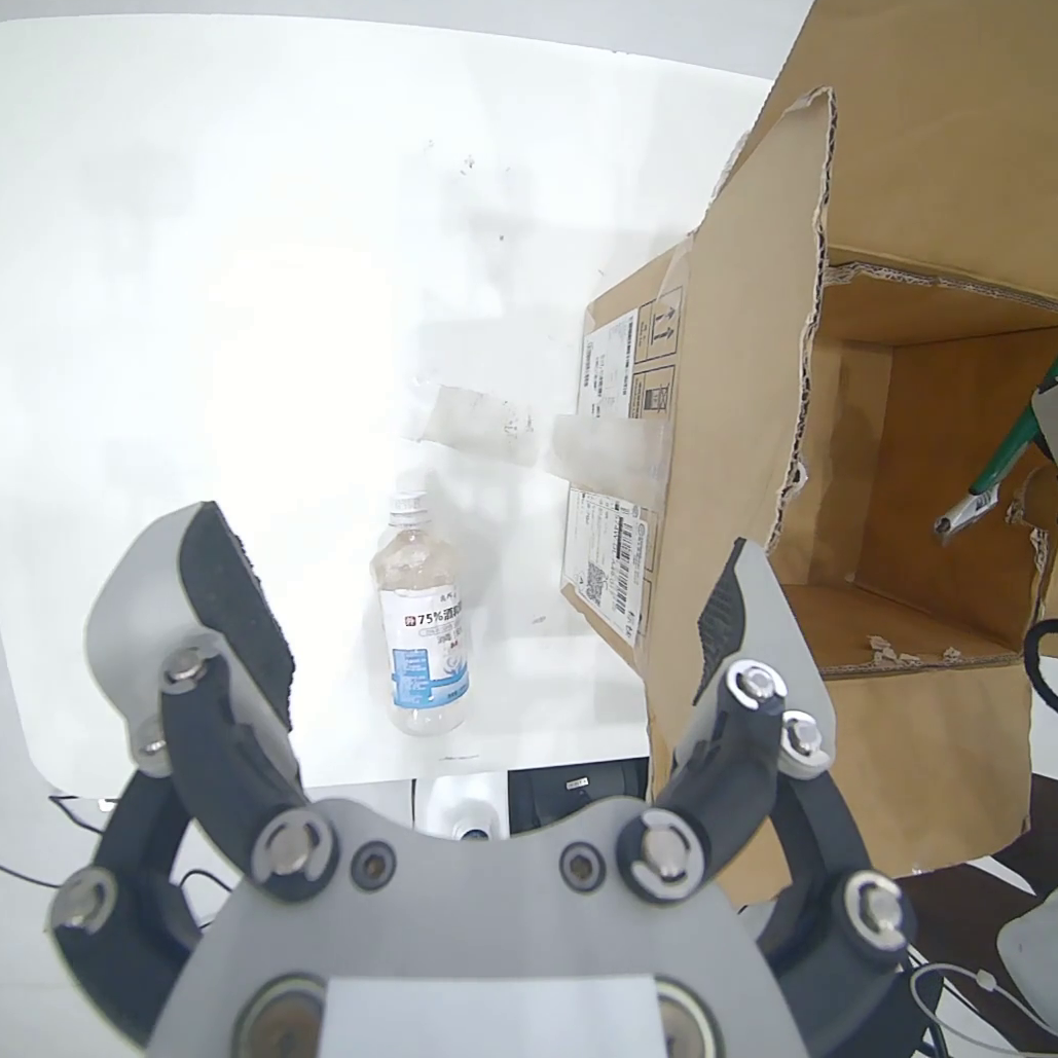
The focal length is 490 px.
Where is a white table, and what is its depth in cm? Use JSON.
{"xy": [201, 332], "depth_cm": 34.6}
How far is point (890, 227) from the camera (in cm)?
23.8
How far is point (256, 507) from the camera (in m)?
0.376
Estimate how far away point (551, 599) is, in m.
0.430
